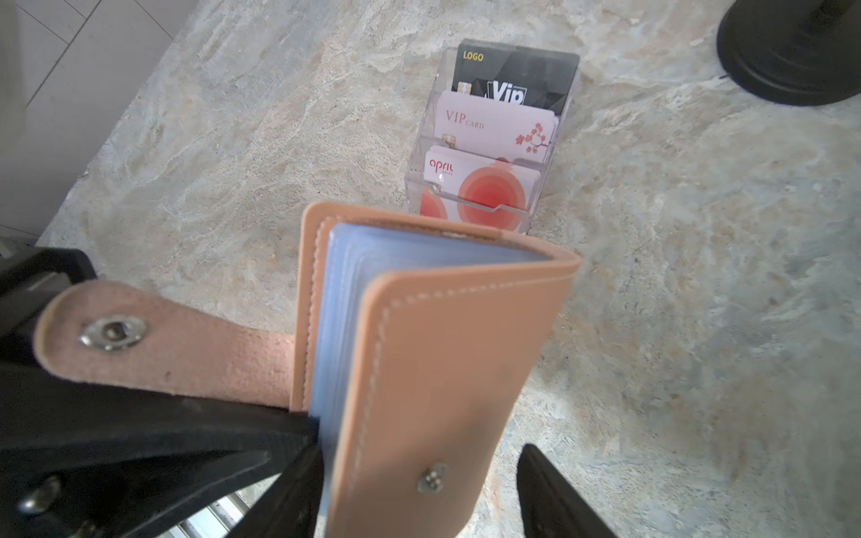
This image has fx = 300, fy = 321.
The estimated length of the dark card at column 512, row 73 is 8.7 cm.
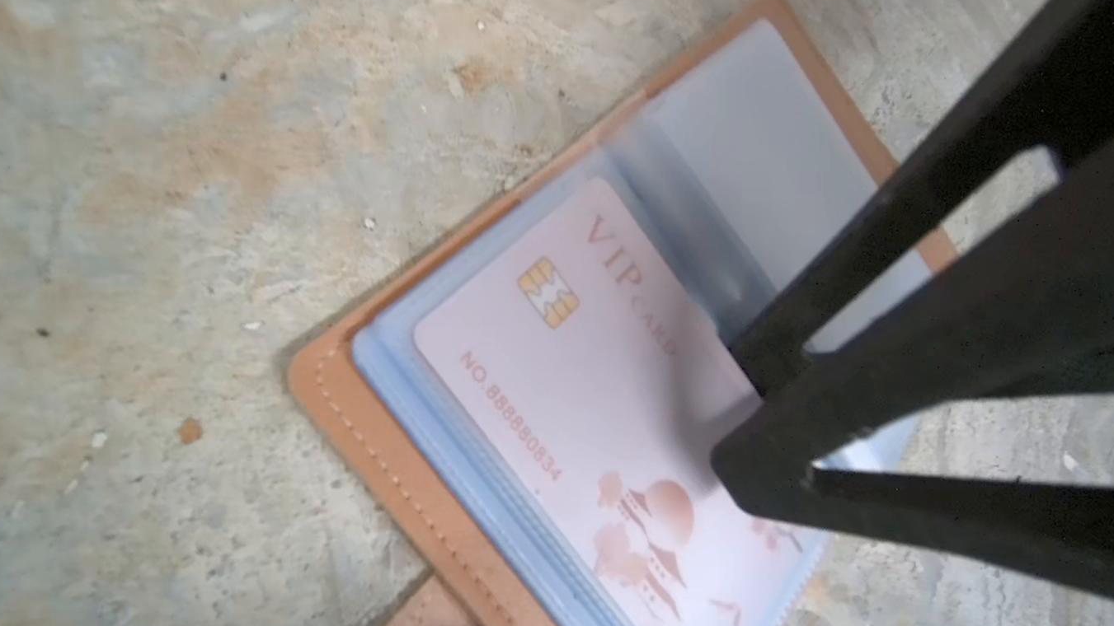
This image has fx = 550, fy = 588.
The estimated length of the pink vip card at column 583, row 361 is 9.0 cm.
